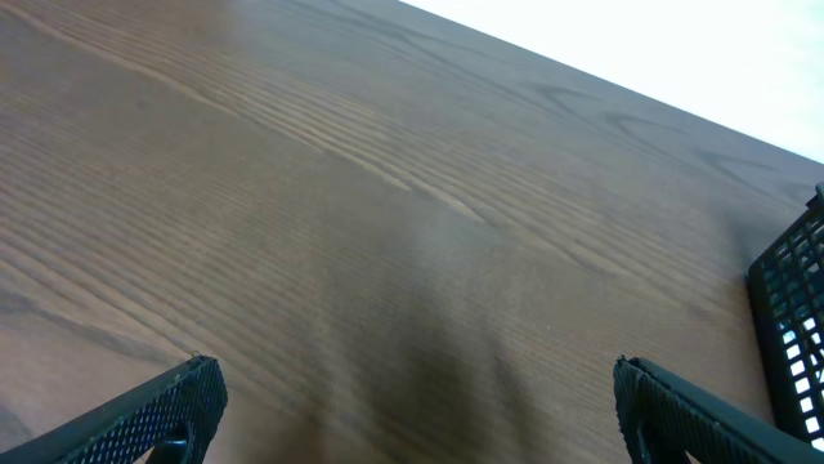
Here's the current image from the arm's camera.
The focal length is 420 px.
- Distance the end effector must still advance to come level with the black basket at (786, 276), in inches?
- Around 7.2in forward.
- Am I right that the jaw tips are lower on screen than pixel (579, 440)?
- No.
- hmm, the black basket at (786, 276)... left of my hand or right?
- Looks like right.
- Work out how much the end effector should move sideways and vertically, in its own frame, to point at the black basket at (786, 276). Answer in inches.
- The gripper should go 10.5in right and 3.4in down.
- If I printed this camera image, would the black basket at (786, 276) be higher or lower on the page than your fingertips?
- The black basket at (786, 276) is higher in the camera image.
